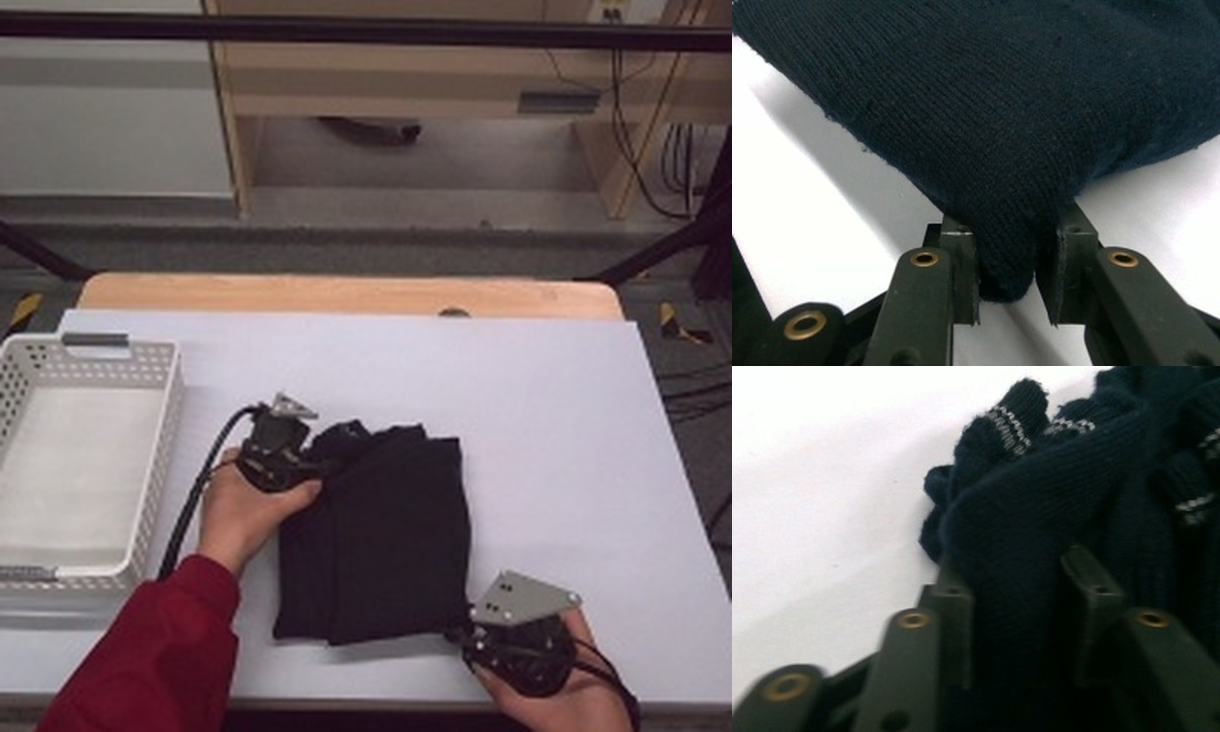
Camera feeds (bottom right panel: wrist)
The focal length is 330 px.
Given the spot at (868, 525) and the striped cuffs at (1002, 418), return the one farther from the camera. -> spot at (868, 525)
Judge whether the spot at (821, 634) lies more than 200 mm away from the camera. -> no
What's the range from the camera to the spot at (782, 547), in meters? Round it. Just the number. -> 0.11
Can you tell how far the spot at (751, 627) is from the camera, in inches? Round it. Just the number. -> 4
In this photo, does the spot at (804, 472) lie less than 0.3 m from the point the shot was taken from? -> yes
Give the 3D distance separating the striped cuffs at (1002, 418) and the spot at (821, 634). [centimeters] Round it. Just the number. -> 8
